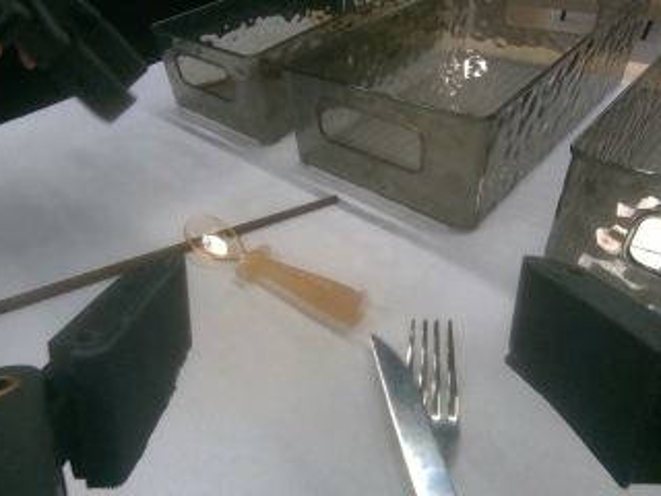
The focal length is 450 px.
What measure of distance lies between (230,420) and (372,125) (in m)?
0.198

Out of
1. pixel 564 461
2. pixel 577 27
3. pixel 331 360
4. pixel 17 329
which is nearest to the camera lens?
pixel 564 461

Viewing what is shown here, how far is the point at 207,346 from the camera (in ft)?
0.767

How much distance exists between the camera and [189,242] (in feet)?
0.967

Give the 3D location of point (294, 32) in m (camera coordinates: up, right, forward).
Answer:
(0.256, -0.044, 0.529)

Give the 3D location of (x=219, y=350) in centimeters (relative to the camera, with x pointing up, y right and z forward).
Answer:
(-5.3, -5.8, 23.2)

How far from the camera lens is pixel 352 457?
187 mm

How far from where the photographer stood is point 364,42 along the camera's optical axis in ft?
1.172

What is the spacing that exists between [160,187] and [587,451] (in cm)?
31.8

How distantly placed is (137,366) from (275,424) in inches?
5.71

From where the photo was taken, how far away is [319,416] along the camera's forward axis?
0.661 ft

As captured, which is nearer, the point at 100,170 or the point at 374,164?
the point at 374,164

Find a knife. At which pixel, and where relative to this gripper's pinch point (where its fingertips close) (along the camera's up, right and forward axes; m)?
(410, 424), offset (-0.066, 0.030, 0.077)

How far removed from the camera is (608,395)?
0.249 feet

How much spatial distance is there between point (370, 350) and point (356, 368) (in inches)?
0.51

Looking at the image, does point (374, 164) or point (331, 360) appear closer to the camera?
point (331, 360)

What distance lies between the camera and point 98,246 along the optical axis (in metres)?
0.302

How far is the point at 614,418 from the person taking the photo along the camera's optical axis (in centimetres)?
7.5
